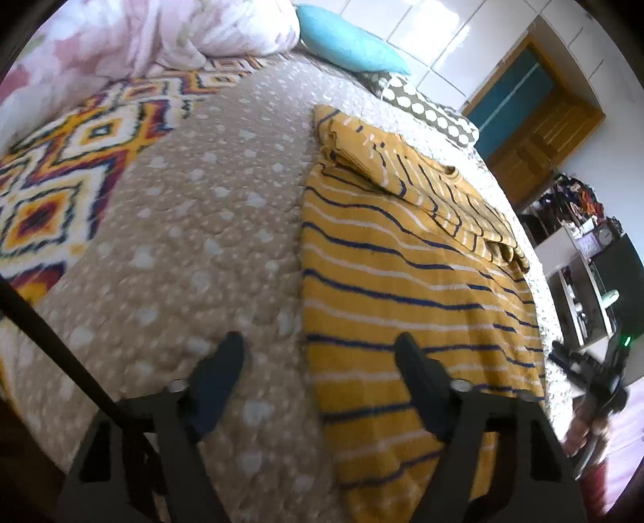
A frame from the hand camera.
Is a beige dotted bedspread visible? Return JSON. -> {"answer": true}
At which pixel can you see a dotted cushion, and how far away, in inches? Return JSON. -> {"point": [426, 108], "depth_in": 24.1}
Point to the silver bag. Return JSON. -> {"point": null}
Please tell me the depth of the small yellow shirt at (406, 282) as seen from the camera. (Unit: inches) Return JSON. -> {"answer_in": 7.6}
